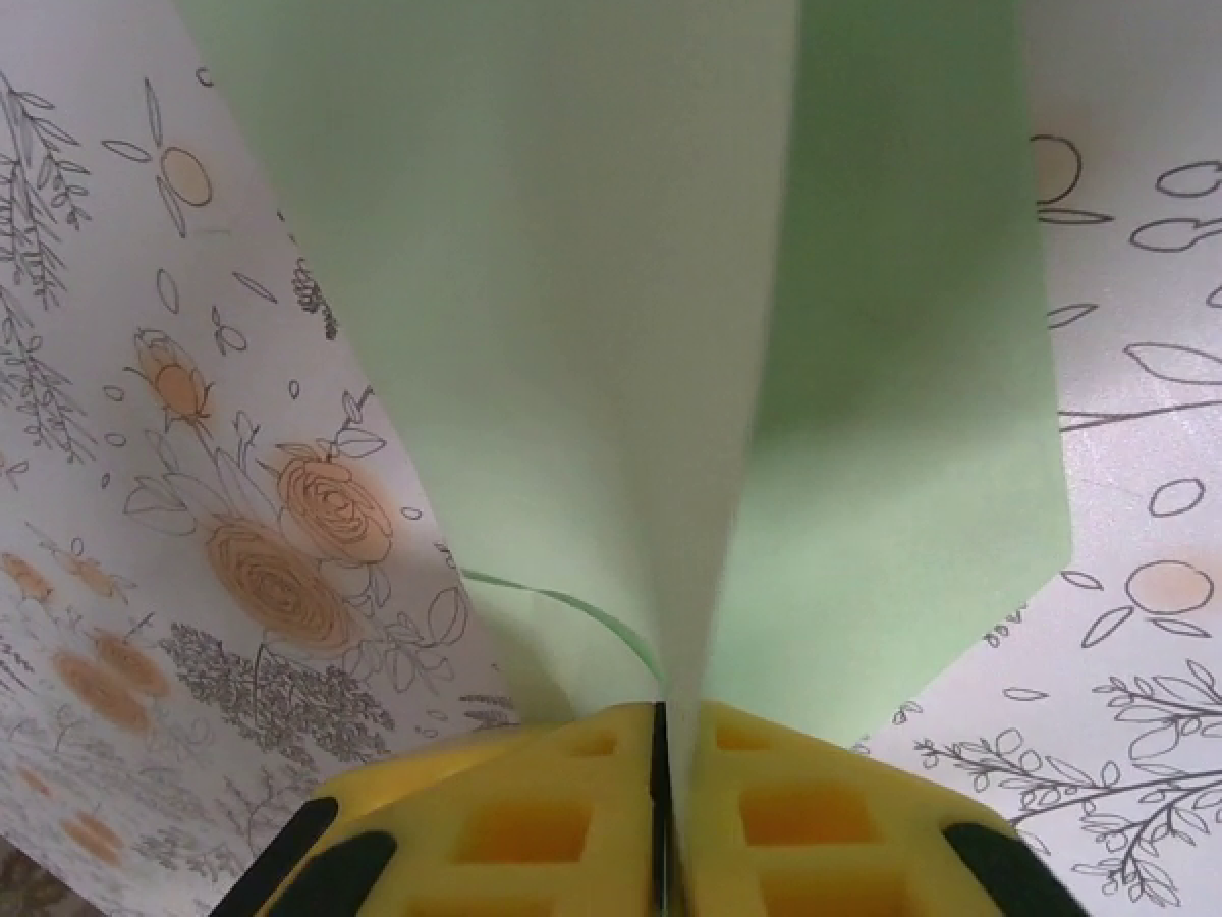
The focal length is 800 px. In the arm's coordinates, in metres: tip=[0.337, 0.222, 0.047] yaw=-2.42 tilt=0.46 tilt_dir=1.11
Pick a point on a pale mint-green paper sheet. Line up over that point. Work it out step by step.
Pale mint-green paper sheet: at (522, 141)
Going straight down, the gripper lands at: (753, 556)
Gap right in the image ≈ -0.033 m
Gap up in the image ≈ 0.056 m
Image right, in the arm's axes = (cos(yaw), sin(yaw)) = (cos(-2.42), sin(-2.42)) = (-0.751, -0.661)
Image up, in the arm's axes = (-sin(yaw), cos(yaw)) = (0.661, -0.751)
Move = gap right * image right + gap up * image up = -0.033 * (-0.751, -0.661) + 0.056 * (0.661, -0.751) = (0.062, -0.020) m
New position = tip + move = (0.337, 0.222) + (0.062, -0.020) = (0.399, 0.202) m
Distance to move = sqrt(0.062^2 + (-0.020)^2) = 0.065 m
Lined up before the move (within 0.02 m)? 0.065 >= 0.02, so no
